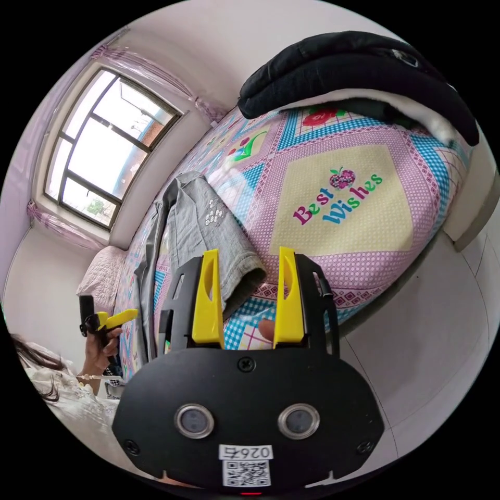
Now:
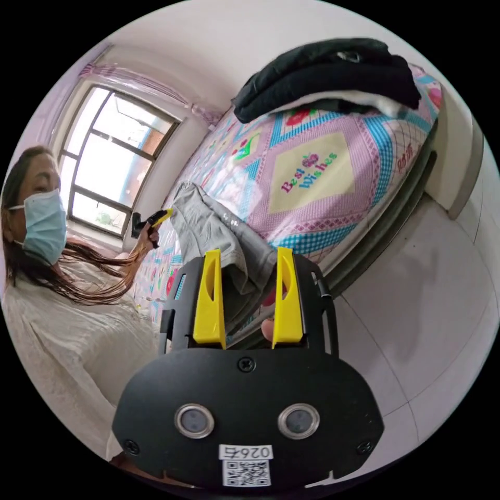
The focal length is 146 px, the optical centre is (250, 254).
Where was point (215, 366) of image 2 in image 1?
on the gripper
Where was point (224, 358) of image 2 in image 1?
on the gripper
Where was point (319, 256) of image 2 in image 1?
hidden
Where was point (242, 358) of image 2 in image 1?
on the gripper
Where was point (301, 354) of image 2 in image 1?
on the gripper
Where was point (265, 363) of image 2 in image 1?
on the gripper
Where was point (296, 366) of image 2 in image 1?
on the gripper
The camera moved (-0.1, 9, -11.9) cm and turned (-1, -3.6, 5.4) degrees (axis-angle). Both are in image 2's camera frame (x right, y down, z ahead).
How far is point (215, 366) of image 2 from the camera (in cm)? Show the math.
Same point in image 1: it moves with the camera, so can't triangulate
Depth by eye ≈ 4.5 cm
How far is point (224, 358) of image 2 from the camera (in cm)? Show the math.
Same point in image 1: it moves with the camera, so can't triangulate
Depth by eye ≈ 4.7 cm
